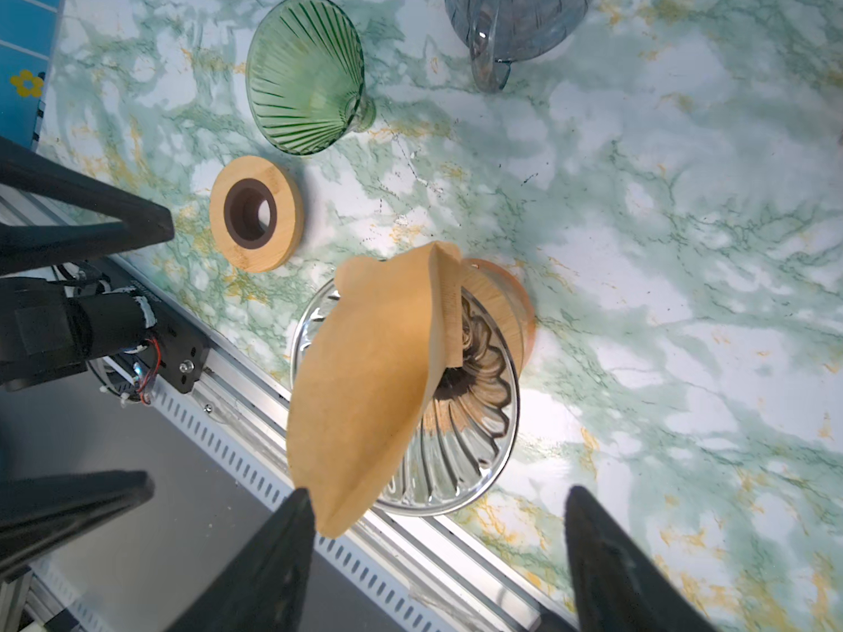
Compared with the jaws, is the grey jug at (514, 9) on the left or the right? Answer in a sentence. To center on the grey jug at (514, 9), the arm must translate right.
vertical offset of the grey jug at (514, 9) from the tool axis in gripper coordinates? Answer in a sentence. The up/down offset of the grey jug at (514, 9) from the tool axis, in the gripper frame, is 13.0 cm up.
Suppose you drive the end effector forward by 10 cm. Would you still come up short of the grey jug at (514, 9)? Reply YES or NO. YES.
